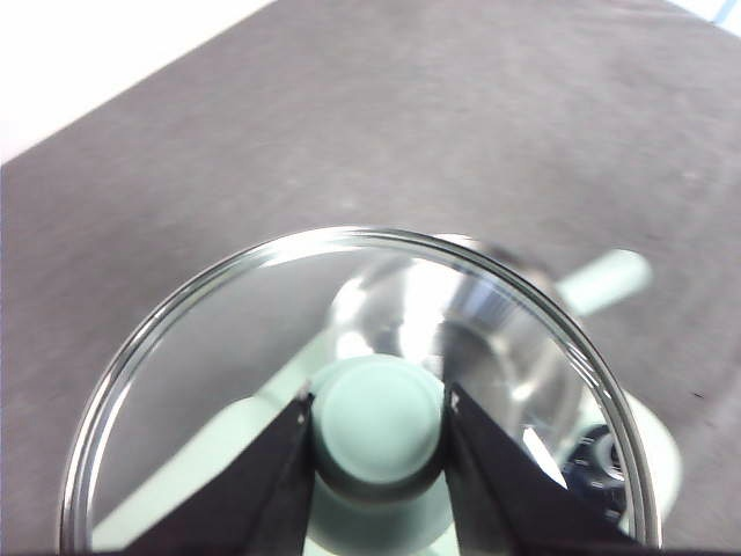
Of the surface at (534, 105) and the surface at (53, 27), the surface at (53, 27) is higher.
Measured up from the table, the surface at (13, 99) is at 5.8 cm.
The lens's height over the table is 43.3 cm.
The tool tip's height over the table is 31.1 cm.
